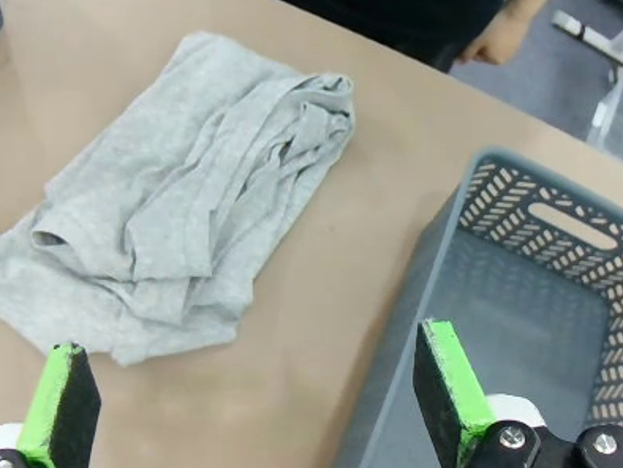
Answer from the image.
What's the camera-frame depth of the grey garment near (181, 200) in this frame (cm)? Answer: 43.5 centimeters
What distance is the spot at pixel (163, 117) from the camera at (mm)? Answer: 470 millimeters
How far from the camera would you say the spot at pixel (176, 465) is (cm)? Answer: 40.8 centimeters
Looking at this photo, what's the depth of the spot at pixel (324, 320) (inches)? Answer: 18.2 inches
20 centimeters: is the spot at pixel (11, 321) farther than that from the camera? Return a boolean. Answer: True
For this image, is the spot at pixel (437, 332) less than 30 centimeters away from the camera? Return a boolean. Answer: True
